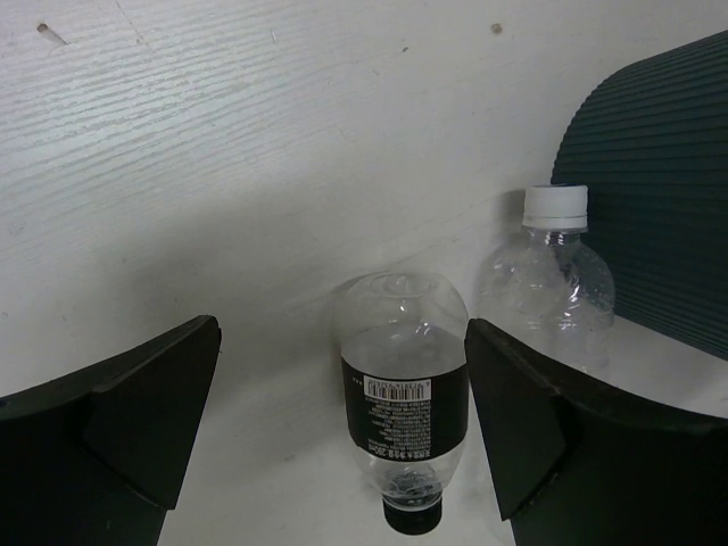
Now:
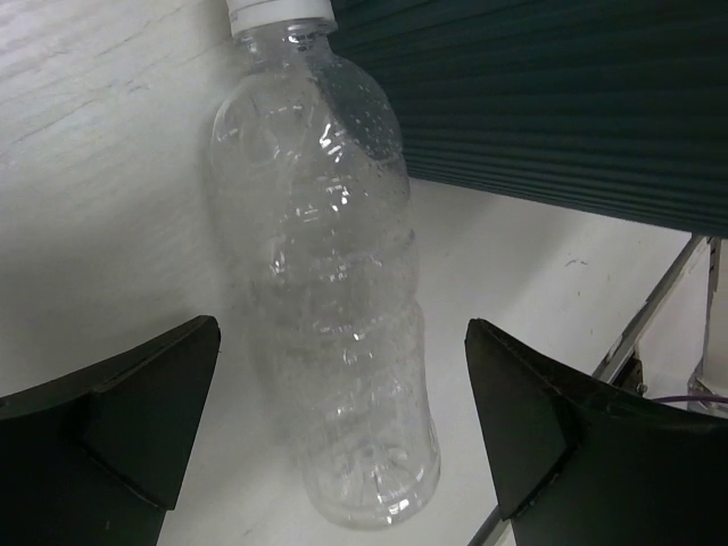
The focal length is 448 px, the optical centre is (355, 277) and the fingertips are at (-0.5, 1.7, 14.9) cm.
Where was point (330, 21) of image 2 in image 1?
[585, 228]
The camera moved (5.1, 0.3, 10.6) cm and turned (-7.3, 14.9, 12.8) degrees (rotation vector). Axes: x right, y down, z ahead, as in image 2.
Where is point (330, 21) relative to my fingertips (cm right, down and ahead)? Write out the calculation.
Same point in image 1: (585, 228)
Lens distortion: small
Corrected for the turn = (585, 228) rotated by (7.3, -14.9, -12.8) degrees = (436, 141)
Shift in y = 141 - 21 = 120 px
Pixels from centre = 141 - 277 = -136 px
Depth = (focal length * move down - pixels from centre * move ahead) / shift = (448 * 0.3 - (-136) * 10.6) / 120 = (134.4 - (-1441.6)) / 120 = 1576 / 120 = 13.1 cm
Right of the camera = (x - centre x) * depth / focal length = (330 - 355) * 13.1 / 448 = -0.7 cm
Down from the camera = (y - centre y) * depth / focal length = (21 - 277) * 13.1 / 448 = -7.5 cm
Offset = (right, down, depth) - fingertips = (-0.7, -7.5, 13.1) - (-0.5, 1.7, 14.9) = (-0.2, -9.2, -1.8) cm
Between the fingers? no
